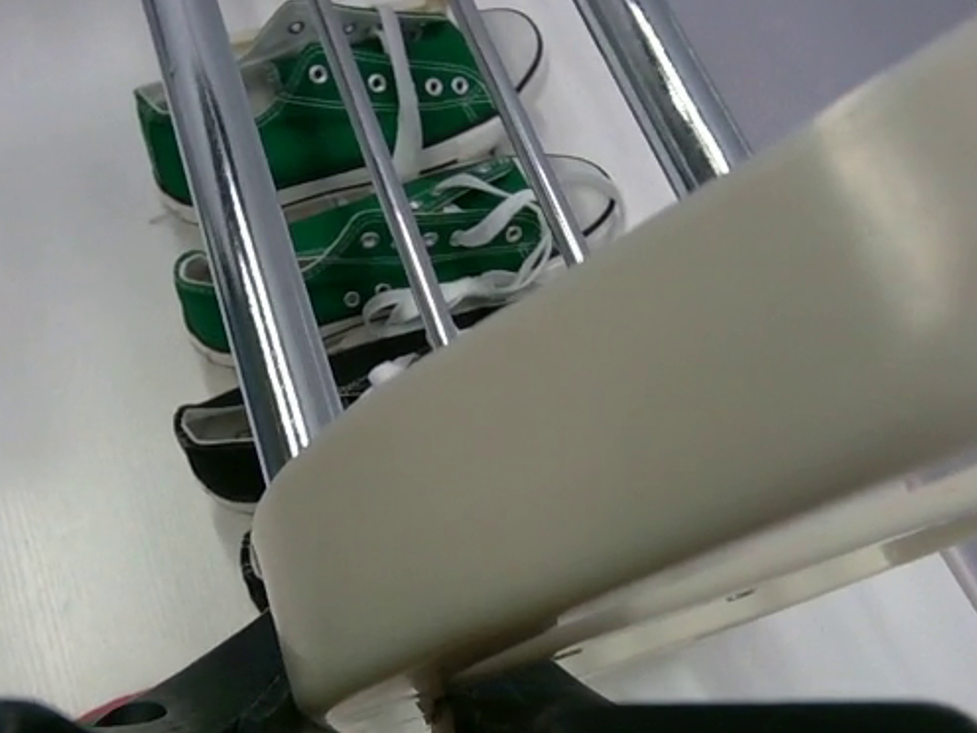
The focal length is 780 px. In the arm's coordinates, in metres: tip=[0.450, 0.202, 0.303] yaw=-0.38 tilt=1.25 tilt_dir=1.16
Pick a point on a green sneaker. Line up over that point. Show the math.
Green sneaker: at (432, 101)
Spot straight below the gripper: (388, 563)
Gap right in the picture ~ 0.033 m
Gap up in the picture ~ 0.305 m
Picture right, in the arm's axes = (cos(yaw), sin(yaw)) = (cos(-0.38), sin(-0.38)) = (0.929, -0.371)
Picture up, in the arm's axes = (-sin(yaw), cos(yaw)) = (0.371, 0.929)
Move = gap right * picture right + gap up * picture up = 0.033 * (0.929, -0.371) + 0.305 * (0.371, 0.929) = (0.144, 0.271) m
New position = tip + move = (0.450, 0.202) + (0.144, 0.271) = (0.594, 0.473) m
Length of the move = sqrt(0.144**2 + 0.271**2) = 0.307 m
Lined up before the move (within 0.02 m)? 0.307 >= 0.02, so no
